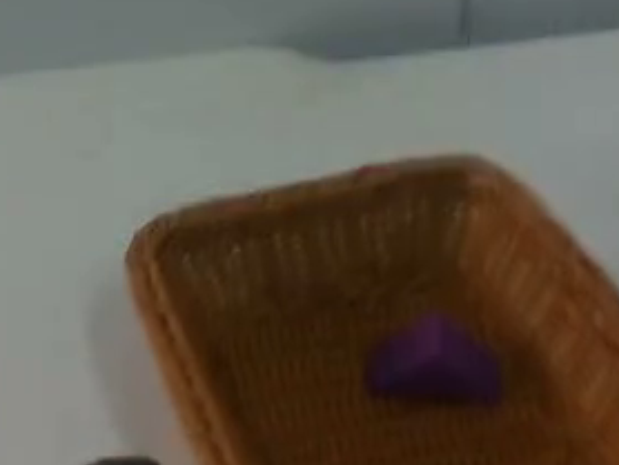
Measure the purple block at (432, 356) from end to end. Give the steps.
Real size ~ 5.7 cm
Opposite edges: (371, 353), (497, 361)
Apparent size = sqrt((497 - 371)**2 + (361 - 353)**2) = 126 px
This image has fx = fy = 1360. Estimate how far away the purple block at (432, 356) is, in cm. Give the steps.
Depth = focal length * real size / apparent size = 1360 * 5.7 / 126 = 61.5 cm
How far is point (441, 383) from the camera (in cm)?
61.3
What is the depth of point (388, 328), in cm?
66.3
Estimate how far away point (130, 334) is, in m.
0.680
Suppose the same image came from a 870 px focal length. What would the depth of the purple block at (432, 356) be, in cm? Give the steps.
Depth = focal length * real size / apparent size = 870 * 5.7 / 126 = 39.4 cm
